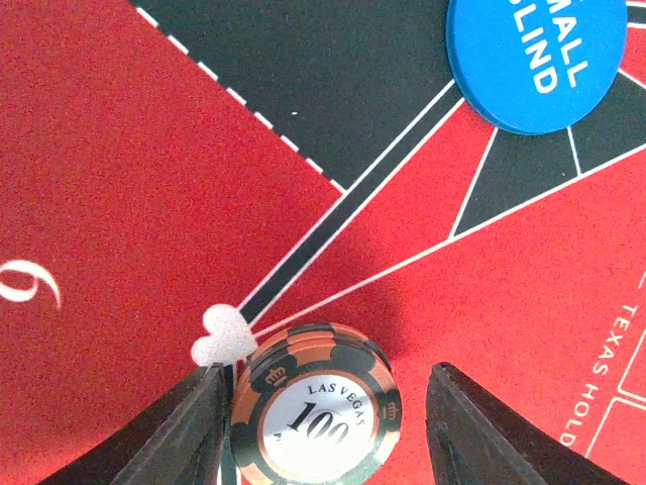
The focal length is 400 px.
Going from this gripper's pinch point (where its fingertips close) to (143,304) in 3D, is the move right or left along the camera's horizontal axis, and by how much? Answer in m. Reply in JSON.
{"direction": "left", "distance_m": 0.041}

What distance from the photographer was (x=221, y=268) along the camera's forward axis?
92mm

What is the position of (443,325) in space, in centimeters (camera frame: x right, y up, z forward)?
(3.3, -2.1, 10.7)

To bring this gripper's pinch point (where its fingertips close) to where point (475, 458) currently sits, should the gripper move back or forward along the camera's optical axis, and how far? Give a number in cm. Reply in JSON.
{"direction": "back", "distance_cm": 2.5}

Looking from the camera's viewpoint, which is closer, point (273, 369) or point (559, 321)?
point (273, 369)

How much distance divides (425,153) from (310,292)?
4.5 cm

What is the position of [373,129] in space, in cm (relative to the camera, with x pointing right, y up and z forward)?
(1.2, 2.8, 9.4)

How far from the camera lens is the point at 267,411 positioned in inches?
3.36

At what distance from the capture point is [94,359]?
0.089 m

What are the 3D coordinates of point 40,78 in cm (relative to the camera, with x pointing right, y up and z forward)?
(-5.6, 3.4, 7.8)

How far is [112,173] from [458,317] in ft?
0.302

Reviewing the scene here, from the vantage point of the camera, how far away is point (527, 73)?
96mm

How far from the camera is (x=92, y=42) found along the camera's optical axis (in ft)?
0.259

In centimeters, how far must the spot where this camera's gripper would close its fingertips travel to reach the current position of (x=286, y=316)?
2.0

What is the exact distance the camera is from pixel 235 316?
95 mm

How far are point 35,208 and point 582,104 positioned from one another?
132 millimetres

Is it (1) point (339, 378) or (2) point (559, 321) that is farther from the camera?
(2) point (559, 321)

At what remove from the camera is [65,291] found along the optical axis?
0.085 m

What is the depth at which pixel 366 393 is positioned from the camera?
9.0cm

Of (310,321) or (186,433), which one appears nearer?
(186,433)

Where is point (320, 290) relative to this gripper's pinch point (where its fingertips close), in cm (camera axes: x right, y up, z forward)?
(-0.1, 2.3, 0.3)

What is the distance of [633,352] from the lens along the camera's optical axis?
4.88 inches

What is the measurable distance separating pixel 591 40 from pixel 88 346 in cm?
14.2

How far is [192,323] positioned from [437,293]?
63 mm
